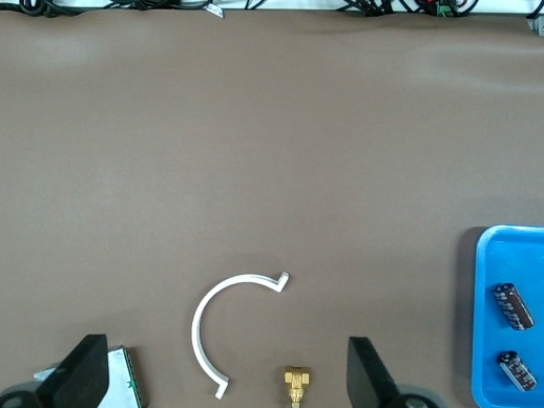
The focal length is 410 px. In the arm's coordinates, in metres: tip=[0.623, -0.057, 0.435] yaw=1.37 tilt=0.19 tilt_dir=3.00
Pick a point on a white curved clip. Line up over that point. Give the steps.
White curved clip: at (221, 379)
Going straight down, the gripper lands at: (250, 277)
Gap right in the image ≈ -0.045 m
Gap up in the image ≈ -0.142 m
Image right, in the arm's axes = (cos(yaw), sin(yaw)) = (cos(1.37), sin(1.37)) = (0.199, 0.980)
Image up, in the arm's axes = (-sin(yaw), cos(yaw)) = (-0.980, 0.199)
Move = gap right · image right + gap up · image up = -0.045 · (0.199, 0.980) + (-0.142) · (-0.980, 0.199) = (0.130, -0.072) m
New position = tip + move = (0.623, -0.057) + (0.130, -0.072) = (0.753, -0.129) m
Distance to move = √(0.130² + (-0.072)²) = 0.149 m
Lined up before moving (within 0.02 m)? 0.149 ≥ 0.02, so no
